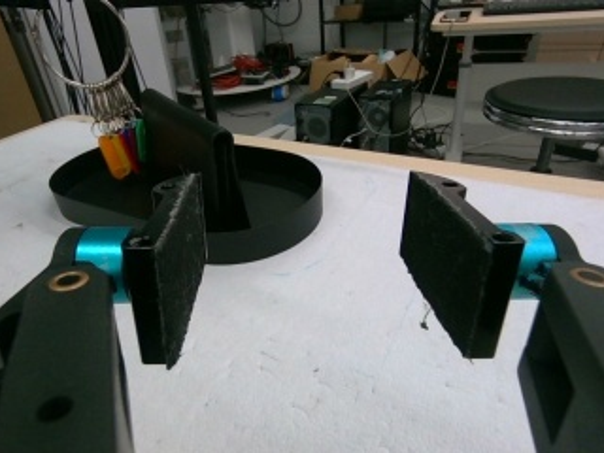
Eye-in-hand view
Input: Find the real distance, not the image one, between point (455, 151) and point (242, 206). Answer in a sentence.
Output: The actual distance between point (455, 151) and point (242, 206) is close to 1675 millimeters.
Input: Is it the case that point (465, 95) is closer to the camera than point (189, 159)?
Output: no
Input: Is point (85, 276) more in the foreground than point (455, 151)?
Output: yes
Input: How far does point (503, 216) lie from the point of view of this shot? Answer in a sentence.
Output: The image puts point (503, 216) at a depth of 346 millimeters.
